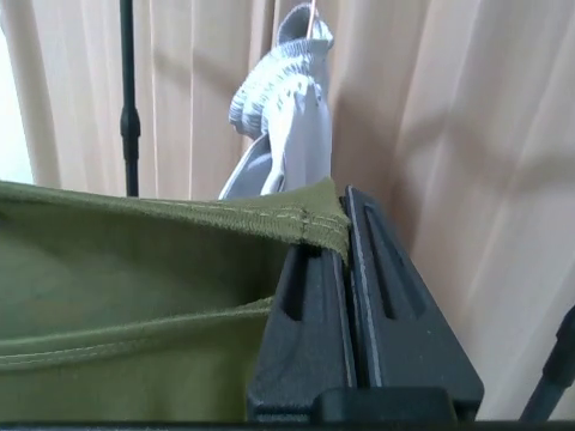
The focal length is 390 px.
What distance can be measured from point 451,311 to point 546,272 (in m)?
0.19

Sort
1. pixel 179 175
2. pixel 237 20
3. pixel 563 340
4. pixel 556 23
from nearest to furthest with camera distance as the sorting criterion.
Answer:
pixel 563 340 < pixel 556 23 < pixel 237 20 < pixel 179 175

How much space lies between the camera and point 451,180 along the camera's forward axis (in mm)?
659

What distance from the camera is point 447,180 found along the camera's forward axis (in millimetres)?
664

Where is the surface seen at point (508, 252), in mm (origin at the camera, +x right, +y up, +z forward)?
(371, -62, 625)

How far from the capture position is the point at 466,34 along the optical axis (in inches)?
22.49

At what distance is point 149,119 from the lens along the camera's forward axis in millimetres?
982

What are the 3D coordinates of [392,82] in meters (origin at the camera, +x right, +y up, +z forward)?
(0.178, 0.226, 0.647)

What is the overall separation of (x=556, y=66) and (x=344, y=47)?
0.32 m

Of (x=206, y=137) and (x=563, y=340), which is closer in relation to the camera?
(x=563, y=340)

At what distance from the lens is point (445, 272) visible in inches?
27.86

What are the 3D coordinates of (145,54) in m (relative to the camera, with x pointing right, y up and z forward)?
(-0.322, 0.368, 0.900)

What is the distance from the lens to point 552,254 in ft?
1.94

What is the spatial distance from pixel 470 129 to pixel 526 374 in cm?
45.7

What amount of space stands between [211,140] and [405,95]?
435mm

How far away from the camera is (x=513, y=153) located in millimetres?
570

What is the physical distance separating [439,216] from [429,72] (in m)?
0.25

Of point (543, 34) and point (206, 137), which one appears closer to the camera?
point (543, 34)

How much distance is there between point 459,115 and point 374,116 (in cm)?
14.4

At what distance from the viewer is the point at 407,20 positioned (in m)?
0.60

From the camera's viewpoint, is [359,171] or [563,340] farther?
[359,171]

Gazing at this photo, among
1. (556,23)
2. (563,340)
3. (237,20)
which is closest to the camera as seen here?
(563,340)

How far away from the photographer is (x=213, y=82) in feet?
2.65
